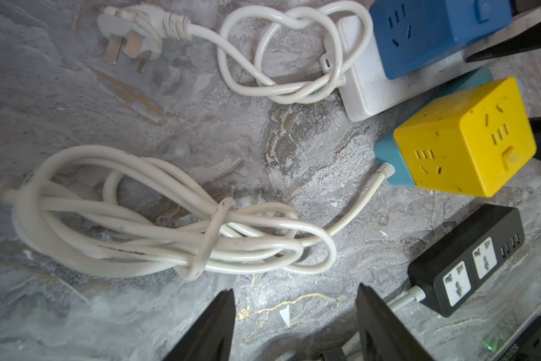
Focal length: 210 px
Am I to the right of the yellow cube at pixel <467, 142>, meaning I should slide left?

nope

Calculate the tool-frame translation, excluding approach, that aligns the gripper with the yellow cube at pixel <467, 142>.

Move the gripper 4.3 in right and 1.8 in up.

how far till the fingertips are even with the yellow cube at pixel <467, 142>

About 2.7 in along the axis.

